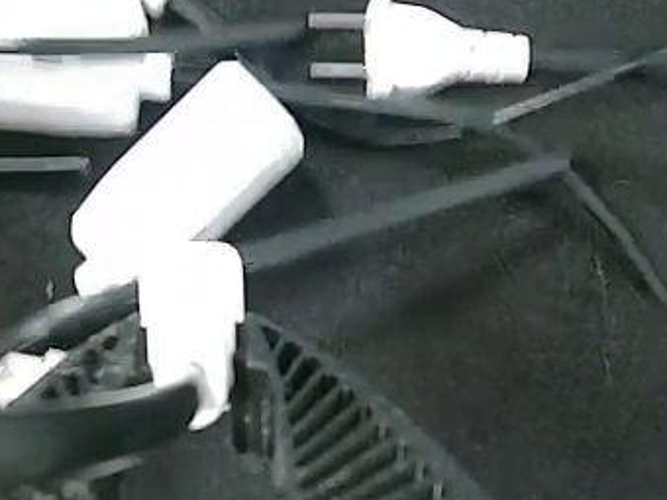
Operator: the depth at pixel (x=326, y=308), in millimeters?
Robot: It's 199 mm away.
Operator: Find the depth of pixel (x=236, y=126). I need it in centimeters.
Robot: 17.9 cm, roughly.
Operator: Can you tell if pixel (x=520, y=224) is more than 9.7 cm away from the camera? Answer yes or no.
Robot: Yes
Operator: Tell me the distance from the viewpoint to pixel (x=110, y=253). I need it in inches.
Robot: That's 6.9 in.
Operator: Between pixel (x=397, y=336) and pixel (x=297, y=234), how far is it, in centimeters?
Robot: Approximately 3.2 cm.
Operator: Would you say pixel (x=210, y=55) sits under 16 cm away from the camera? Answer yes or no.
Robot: No
